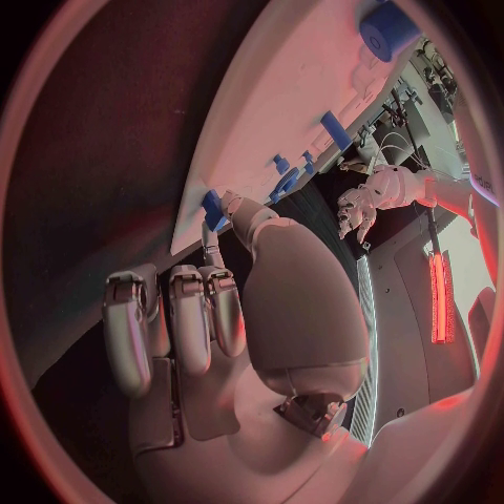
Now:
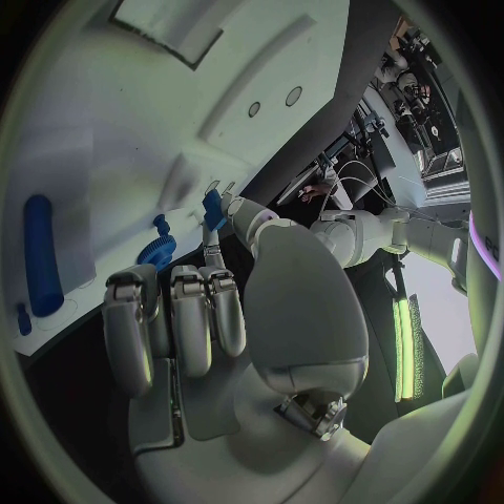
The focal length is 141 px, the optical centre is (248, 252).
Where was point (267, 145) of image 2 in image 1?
[350, 120]
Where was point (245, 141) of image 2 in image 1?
[348, 118]
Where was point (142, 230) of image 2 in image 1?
[299, 156]
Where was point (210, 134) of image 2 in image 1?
[344, 115]
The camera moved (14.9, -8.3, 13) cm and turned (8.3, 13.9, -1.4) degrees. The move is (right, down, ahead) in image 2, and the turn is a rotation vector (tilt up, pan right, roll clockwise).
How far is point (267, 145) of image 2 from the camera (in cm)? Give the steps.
In image 1: (350, 120)
Lens distortion: too large to triangulate
Estimated depth ≈ 16.2 cm
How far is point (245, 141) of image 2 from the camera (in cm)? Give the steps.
In image 1: (348, 118)
Lens distortion: too large to triangulate
Estimated depth ≈ 12.4 cm
